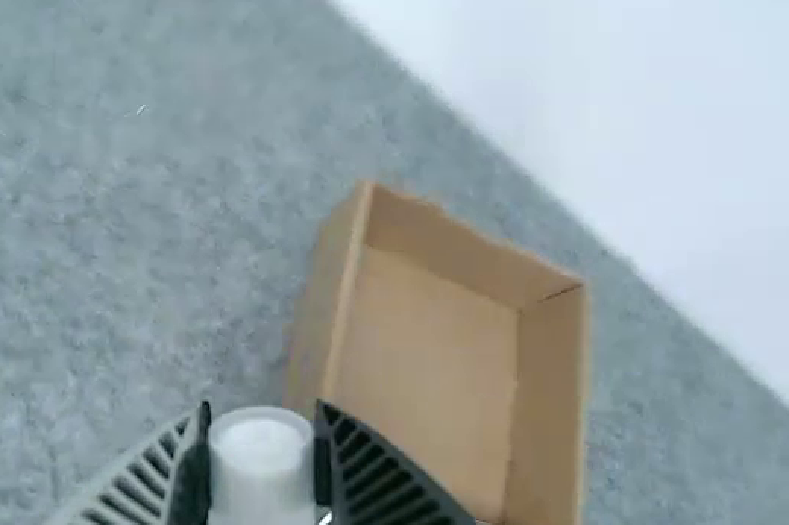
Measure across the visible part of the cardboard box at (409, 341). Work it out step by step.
Physical size ≈ 16.0 cm
Endpoints: (305, 291), (583, 426)
Size in pixels = √((583 - 305)² + (426 - 291)²) = 309 px
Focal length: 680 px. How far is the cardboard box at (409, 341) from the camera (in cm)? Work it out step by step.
Depth = focal length × physical size / size in pixels = 680 × 16.0 / 309 = 35.2 cm
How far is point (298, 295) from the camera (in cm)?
33.4
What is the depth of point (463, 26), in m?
0.414
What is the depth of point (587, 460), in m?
0.372
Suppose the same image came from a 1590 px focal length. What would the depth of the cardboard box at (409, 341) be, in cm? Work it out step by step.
Depth = focal length × physical size / size in pixels = 1590 × 16.0 / 309 = 82.3 cm
